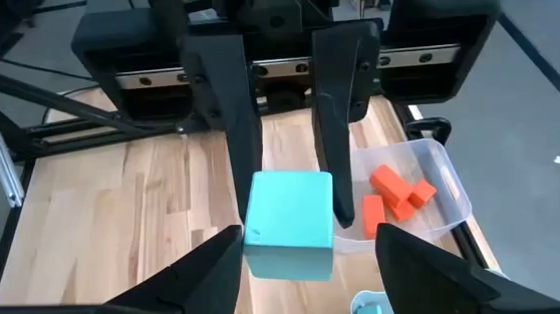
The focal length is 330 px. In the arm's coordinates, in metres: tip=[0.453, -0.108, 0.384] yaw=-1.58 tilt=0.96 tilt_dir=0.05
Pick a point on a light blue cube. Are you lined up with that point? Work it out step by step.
Light blue cube: at (289, 236)
Where the gripper would land, going straight down: (313, 236)
Gap right in the image ≈ -0.007 m
Gap up in the image ≈ 0.000 m
Image right, in the arm's axes = (cos(yaw), sin(yaw)) = (cos(-1.58), sin(-1.58)) = (-0.009, -1.000)
Image up, in the arm's axes = (-sin(yaw), cos(yaw)) = (1.000, -0.009)
Move = gap right · image right + gap up · image up = -0.007 · (-0.009, -1.000) + 0.000 · (1.000, -0.009) = (0.000, 0.007) m
New position = tip + move = (0.453, -0.108) + (0.000, 0.007) = (0.453, -0.101) m
Length of the move = √(0.000² + 0.007²) = 0.007 m
Lined up (within 0.02 m)? 0.007 < 0.02, so yes
